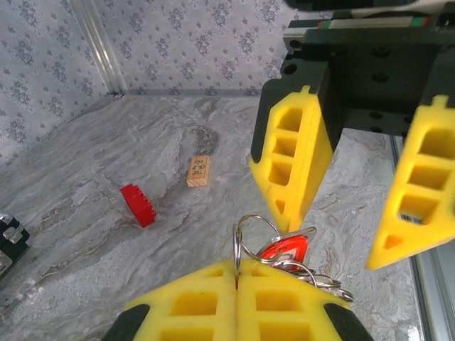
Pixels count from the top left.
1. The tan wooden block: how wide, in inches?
The tan wooden block is approximately 1.3 in in width.
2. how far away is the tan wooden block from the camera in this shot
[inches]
Relative to the camera, the tan wooden block sits at a depth of 17.3 in.
